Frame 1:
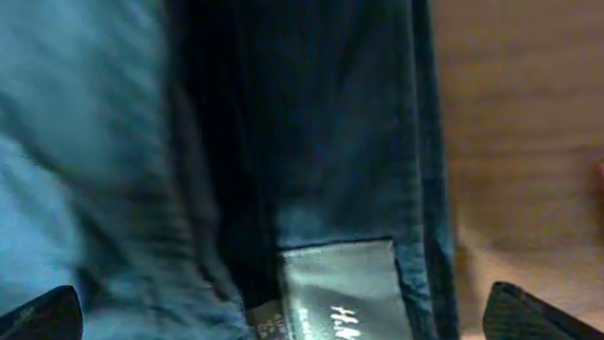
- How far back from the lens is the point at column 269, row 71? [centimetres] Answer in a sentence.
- Relative to the camera, the point at column 269, row 71 sits at a depth of 11.0 cm.
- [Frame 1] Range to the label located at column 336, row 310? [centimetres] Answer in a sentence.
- Relative to the camera, the label located at column 336, row 310 sits at a depth of 12.0 cm.
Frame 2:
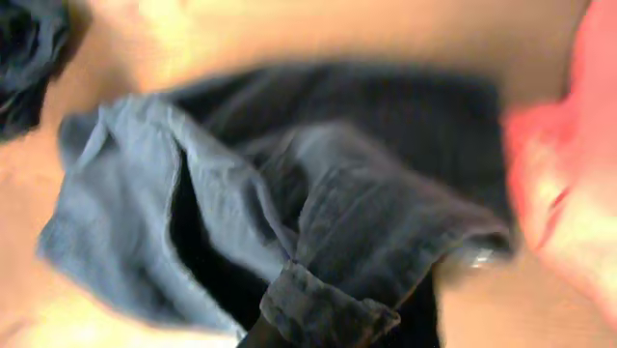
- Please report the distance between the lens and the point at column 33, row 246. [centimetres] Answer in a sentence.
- The z-distance from the camera to the point at column 33, row 246 is 43.6 cm.
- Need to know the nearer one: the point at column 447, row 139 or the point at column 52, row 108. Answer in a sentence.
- In the depth comparison of the point at column 447, row 139 and the point at column 52, row 108, the closer one is the point at column 447, row 139.
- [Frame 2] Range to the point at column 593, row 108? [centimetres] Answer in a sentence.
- Seen from the camera, the point at column 593, row 108 lies at a depth of 22.6 cm.
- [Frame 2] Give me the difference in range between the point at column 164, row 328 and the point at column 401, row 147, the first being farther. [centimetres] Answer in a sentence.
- The extra depth of the point at column 164, row 328 over the point at column 401, row 147 is 6.1 cm.
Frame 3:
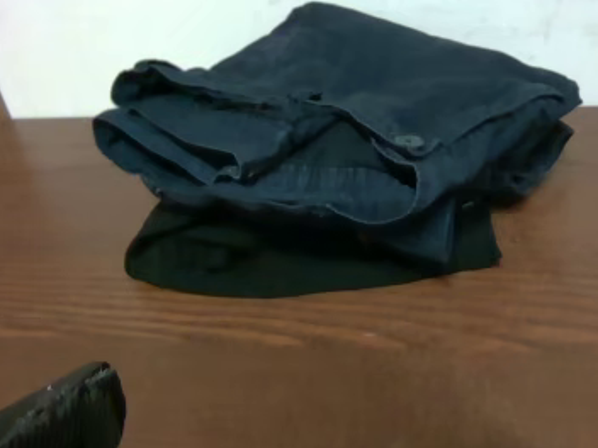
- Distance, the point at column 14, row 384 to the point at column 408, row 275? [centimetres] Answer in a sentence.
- The point at column 14, row 384 and the point at column 408, row 275 sit about 24.3 cm from each other.
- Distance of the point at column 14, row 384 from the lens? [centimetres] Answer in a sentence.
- The range from the camera to the point at column 14, row 384 is 35.1 cm.
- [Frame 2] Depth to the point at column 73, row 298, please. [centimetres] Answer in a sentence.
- The point at column 73, row 298 sits 39.7 cm from the camera.
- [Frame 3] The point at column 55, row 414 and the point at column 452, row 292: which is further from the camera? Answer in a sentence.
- Looking at the point at column 55, row 414 and the point at column 452, row 292, the one further back is the point at column 452, row 292.
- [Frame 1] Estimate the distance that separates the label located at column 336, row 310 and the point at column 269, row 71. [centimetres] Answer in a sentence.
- A straight line from the label located at column 336, row 310 to the point at column 269, row 71 would be 7.1 cm long.
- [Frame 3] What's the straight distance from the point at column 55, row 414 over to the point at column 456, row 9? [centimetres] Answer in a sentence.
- The distance separating the point at column 55, row 414 and the point at column 456, row 9 is roughly 54.5 cm.
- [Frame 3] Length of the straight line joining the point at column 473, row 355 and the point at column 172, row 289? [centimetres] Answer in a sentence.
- From the point at column 473, row 355 to the point at column 172, row 289 it is 20.8 cm.
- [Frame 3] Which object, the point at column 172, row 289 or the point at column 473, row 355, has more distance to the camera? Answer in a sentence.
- As for the point at column 172, row 289 and the point at column 473, row 355, the farther away is the point at column 172, row 289.
